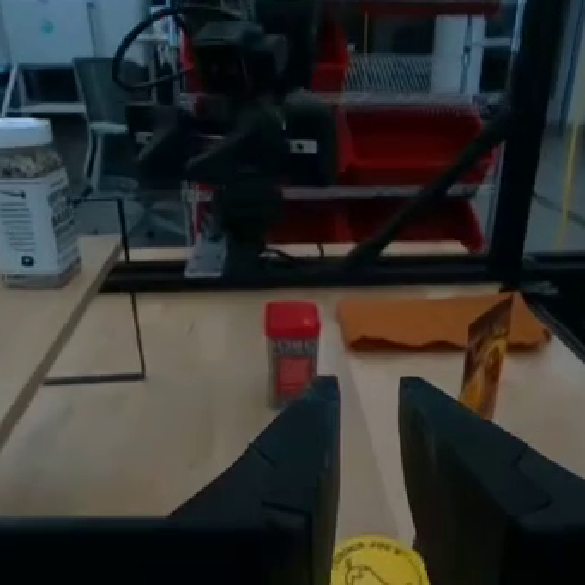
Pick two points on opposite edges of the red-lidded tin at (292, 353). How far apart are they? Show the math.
Physical size ≈ 3.9 cm
Edges: (270, 353), (316, 353)
Size in pixels = 316 − 270 = 46 px
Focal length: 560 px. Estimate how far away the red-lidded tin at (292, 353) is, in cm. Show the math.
Distance from the camera = focal length × physical size ÷ size in pixels = 560 × 3.9 ÷ 46 = 47.5 cm
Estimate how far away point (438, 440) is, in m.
0.080
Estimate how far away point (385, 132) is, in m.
2.157
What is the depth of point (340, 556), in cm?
21.1
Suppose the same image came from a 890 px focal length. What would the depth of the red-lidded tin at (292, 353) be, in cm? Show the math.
Distance from the camera = focal length × physical size ÷ size in pixels = 890 × 3.9 ÷ 46 = 75.5 cm
